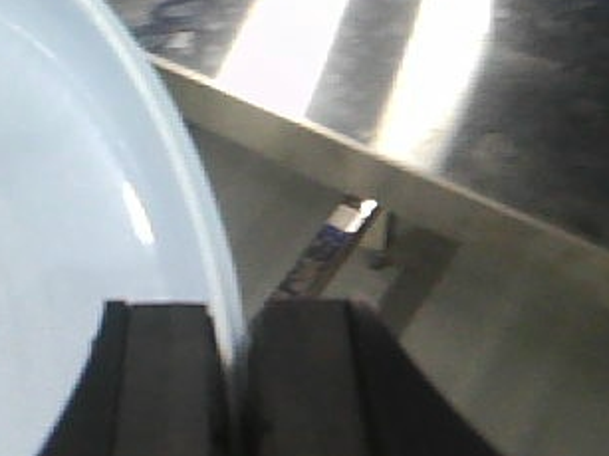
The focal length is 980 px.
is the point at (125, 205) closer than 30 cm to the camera yes
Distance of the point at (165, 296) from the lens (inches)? Roughly 5.9 in.
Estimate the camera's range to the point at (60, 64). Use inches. The camera is 6.3 in from the point at (60, 64).
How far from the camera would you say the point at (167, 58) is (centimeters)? Somewhere near 55.7 cm.
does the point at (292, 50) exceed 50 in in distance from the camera no
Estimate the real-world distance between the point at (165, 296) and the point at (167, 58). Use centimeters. Approximately 42.5 cm.
